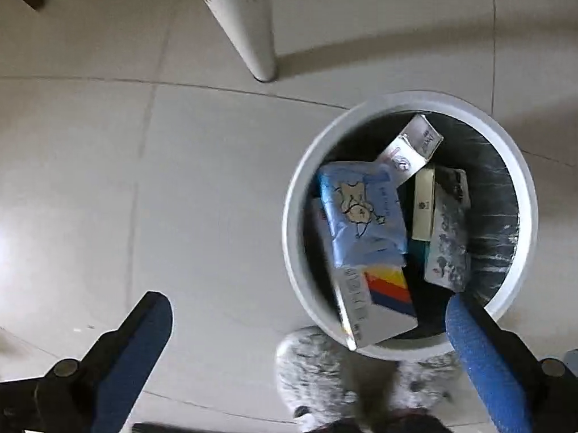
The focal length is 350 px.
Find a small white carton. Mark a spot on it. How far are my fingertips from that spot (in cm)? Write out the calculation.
Where the fingertips would meet: pixel (306, 286), depth ≈ 13.1 cm
Small white carton: pixel (413, 147), depth ≈ 28.9 cm
Forward = object depth - fingertip depth = 28.9 - 13.1 = 15.8 cm
Right of the fingertips ≈ 9.1 cm
Down from the fingertips ≈ -7.6 cm
Total distance = √(forward² + right² + down²) = √(15.8² + 9.1² + (-7.6)²) = 19.8 cm
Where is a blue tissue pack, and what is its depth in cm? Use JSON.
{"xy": [361, 215], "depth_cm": 28.7}
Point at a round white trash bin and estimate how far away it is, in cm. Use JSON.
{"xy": [302, 264], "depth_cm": 29.1}
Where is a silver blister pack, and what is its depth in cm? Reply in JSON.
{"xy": [447, 244], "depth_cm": 33.4}
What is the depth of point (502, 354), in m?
0.076
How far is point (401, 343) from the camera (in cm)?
30.5
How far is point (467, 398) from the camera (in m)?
0.584
